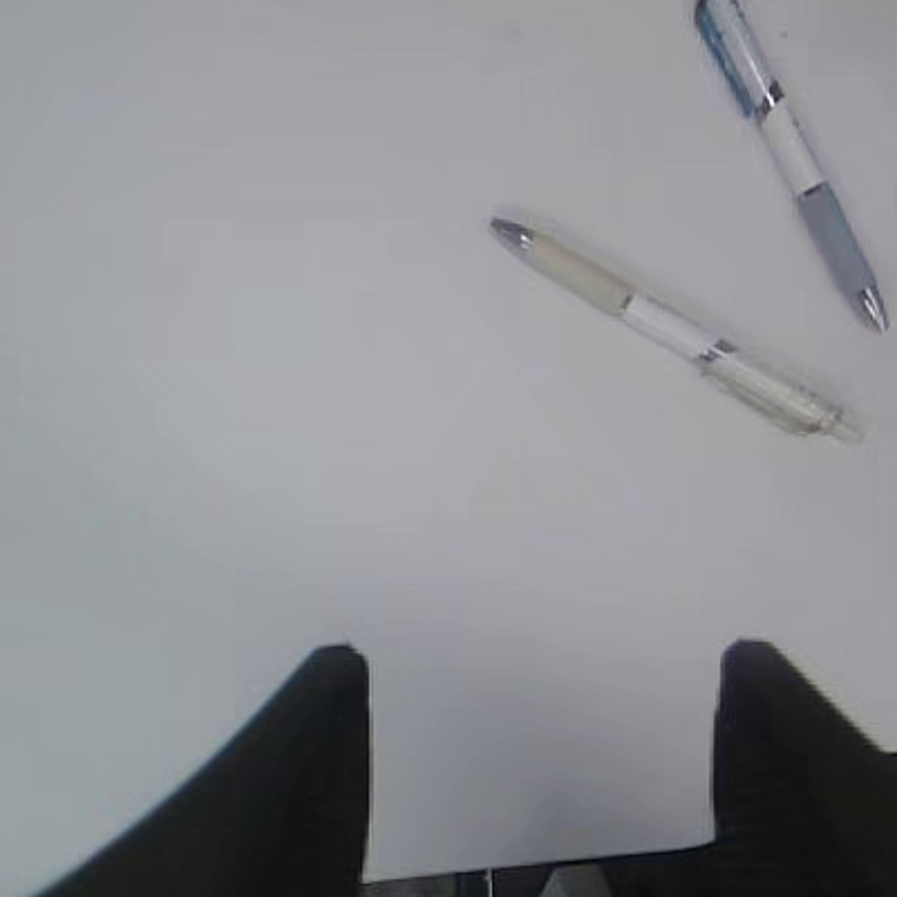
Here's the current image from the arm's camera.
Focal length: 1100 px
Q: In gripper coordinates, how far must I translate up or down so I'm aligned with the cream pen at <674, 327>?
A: 2.8 cm down.
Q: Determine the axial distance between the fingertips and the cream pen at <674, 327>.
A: ~26.1 cm.
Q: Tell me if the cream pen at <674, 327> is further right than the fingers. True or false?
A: True.
